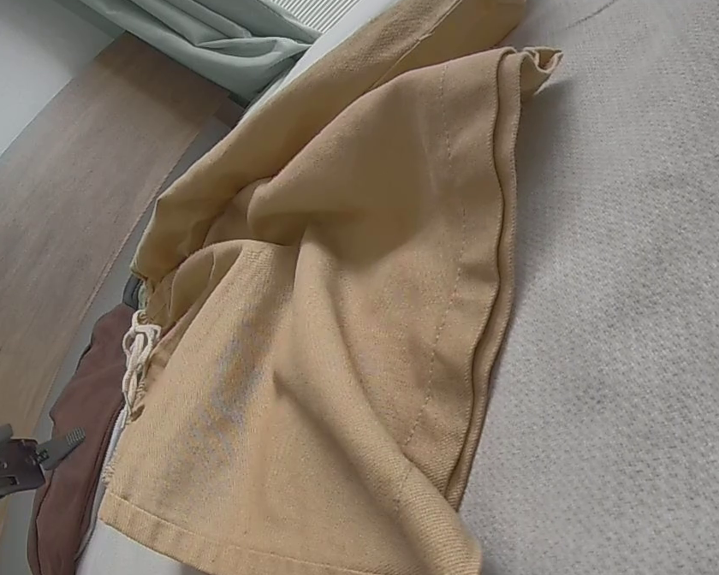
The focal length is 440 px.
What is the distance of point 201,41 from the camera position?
119.2 centimetres

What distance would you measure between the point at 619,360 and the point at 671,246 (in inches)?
1.08

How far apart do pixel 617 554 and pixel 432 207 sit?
0.108 metres

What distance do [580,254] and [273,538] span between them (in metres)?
0.121

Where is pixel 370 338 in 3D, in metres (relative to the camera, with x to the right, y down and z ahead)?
(0.003, 0.015, 0.133)

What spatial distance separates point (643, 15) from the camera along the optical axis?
123 millimetres

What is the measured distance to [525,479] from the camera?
0.078 meters

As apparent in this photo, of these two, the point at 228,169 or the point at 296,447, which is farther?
the point at 228,169

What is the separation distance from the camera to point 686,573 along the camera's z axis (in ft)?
0.147

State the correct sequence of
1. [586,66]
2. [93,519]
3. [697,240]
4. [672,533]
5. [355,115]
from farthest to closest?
1. [93,519]
2. [355,115]
3. [586,66]
4. [697,240]
5. [672,533]

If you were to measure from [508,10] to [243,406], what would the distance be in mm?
200

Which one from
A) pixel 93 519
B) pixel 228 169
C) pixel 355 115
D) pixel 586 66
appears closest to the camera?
pixel 586 66

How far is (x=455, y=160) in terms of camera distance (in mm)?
129

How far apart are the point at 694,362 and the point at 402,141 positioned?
0.115 meters

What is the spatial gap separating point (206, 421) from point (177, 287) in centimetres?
19.0

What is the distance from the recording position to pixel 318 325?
0.466ft

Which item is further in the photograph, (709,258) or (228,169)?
(228,169)

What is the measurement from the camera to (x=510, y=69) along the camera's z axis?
121 mm

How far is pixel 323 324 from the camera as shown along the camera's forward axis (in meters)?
0.141

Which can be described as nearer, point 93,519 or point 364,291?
point 364,291

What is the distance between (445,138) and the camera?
133mm

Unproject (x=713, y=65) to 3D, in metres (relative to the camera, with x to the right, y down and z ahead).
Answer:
(0.088, -0.064, 0.089)

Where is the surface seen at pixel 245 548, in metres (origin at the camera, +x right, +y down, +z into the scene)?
(-0.042, 0.085, 0.134)
